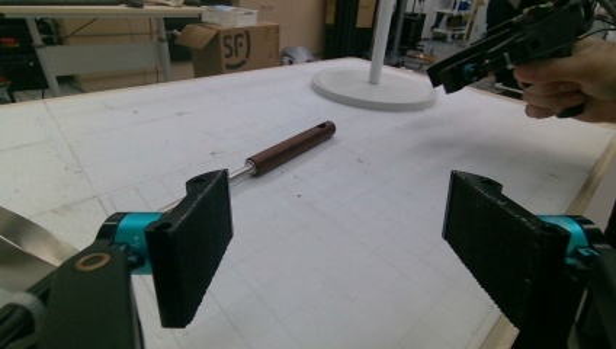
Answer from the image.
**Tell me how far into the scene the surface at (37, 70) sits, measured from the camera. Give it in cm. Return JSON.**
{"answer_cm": 181.9}

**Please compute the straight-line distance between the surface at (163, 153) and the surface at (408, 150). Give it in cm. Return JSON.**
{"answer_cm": 25.6}

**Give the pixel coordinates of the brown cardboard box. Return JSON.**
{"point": [240, 44]}

